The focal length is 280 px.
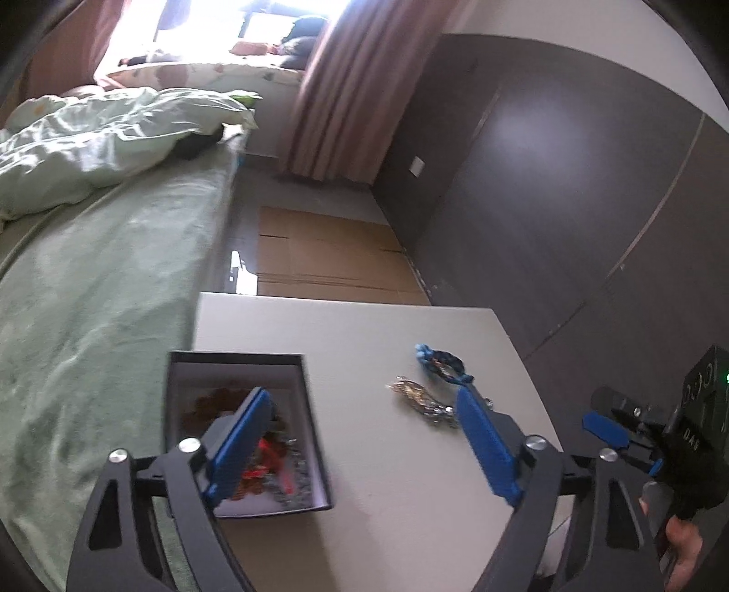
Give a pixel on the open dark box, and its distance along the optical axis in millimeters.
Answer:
(182, 364), 171 millimeters

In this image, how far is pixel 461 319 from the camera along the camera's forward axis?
407mm

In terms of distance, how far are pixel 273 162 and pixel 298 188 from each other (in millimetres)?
249

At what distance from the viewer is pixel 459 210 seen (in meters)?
1.001

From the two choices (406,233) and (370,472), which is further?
(406,233)

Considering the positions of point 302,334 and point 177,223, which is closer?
point 302,334

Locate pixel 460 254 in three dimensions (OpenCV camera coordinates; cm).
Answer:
(36.3, -21.6, 100.3)

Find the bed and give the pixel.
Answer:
(91,296)

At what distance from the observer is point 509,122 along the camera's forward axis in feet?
2.384

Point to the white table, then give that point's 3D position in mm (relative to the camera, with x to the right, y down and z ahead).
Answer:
(364, 500), at (0, 161, 199)

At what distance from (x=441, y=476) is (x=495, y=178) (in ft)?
3.100

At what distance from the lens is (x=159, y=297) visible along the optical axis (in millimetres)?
252

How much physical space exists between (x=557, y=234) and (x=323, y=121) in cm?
123.0

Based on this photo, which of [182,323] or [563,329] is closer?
[182,323]

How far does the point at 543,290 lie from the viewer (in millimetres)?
679

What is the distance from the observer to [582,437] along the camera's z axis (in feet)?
1.671

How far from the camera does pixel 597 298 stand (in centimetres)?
52.0

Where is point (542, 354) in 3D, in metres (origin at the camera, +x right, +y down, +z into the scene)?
(0.506, 0.120, 0.672)

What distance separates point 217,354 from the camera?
181mm

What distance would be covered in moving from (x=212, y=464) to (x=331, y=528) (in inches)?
6.73
